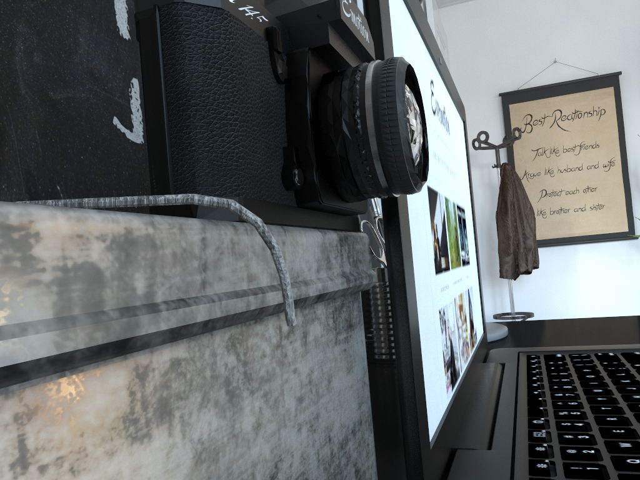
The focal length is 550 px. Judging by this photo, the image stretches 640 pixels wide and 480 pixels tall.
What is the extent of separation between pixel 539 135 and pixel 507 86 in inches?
17.1

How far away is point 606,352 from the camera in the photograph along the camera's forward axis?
593mm

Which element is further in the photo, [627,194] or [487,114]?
[487,114]

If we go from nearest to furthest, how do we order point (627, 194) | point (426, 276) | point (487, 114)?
point (426, 276), point (627, 194), point (487, 114)

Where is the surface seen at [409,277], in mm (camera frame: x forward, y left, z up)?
(261, -42, -13)

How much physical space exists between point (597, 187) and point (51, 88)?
155 inches

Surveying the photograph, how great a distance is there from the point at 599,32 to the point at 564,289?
5.86 ft

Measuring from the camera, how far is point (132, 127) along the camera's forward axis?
1.94ft

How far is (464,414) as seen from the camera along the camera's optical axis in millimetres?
402

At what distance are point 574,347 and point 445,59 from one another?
10.4ft

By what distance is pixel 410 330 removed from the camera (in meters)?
0.25

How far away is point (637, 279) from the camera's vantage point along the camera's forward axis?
3.74 metres

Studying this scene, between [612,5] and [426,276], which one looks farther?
[612,5]

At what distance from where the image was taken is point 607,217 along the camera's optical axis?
3.77 m

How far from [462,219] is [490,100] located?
151 inches

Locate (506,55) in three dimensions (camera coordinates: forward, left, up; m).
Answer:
(4.02, -1.35, 1.41)

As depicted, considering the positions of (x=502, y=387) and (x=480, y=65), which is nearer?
(x=502, y=387)

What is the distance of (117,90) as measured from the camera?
576mm

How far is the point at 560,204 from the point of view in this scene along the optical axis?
3.87m

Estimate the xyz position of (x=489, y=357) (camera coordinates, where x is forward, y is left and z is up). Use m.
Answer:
(0.61, -0.19, -0.12)

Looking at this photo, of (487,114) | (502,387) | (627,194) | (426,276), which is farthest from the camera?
(487,114)

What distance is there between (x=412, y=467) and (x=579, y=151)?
4.05 meters

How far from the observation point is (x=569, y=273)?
388 cm
